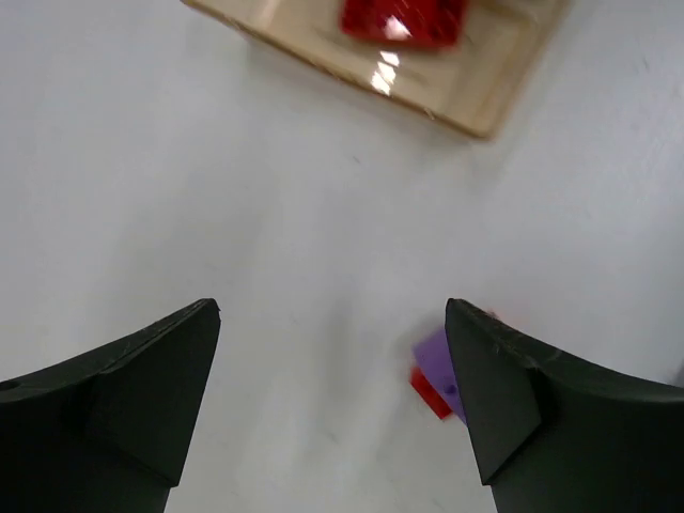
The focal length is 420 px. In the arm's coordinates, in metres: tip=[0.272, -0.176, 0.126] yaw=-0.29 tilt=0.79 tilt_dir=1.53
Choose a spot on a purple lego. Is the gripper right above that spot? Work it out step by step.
Purple lego: pixel (434, 355)
Where the gripper would land: (381, 263)
Gap right in the image ≈ 0.034 m
Gap up in the image ≈ -0.050 m
Image right, in the arm's axes = (cos(yaw), sin(yaw)) = (cos(-0.29), sin(-0.29)) = (0.958, -0.286)
Image up, in the arm's axes = (-sin(yaw), cos(yaw)) = (0.286, 0.958)
Move = gap right × image right + gap up × image up = 0.034 × (0.958, -0.286) + (-0.050) × (0.286, 0.958) = (0.018, -0.058) m
Target = tip + move = (0.272, -0.176) + (0.018, -0.058) = (0.290, -0.234) m
Length of the move = √(0.018² + (-0.058)²) = 0.061 m
Lined up (within 0.02 m)? 0.061 ≥ 0.02, so no
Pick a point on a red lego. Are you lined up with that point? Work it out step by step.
Red lego: pixel (426, 392)
Where the gripper would land: (381, 263)
Gap right in the image ≈ 0.029 m
Gap up in the image ≈ -0.080 m
Image right, in the arm's axes = (cos(yaw), sin(yaw)) = (cos(-0.29), sin(-0.29)) = (0.958, -0.286)
Image up, in the arm's axes = (-sin(yaw), cos(yaw)) = (0.286, 0.958)
Move = gap right × image right + gap up × image up = 0.029 × (0.958, -0.286) + (-0.080) × (0.286, 0.958) = (0.005, -0.085) m
Target = tip + move = (0.272, -0.176) + (0.005, -0.085) = (0.277, -0.261) m
Length of the move = √(0.005² + (-0.085)²) = 0.085 m
Lined up (within 0.02 m)? 0.085 ≥ 0.02, so no
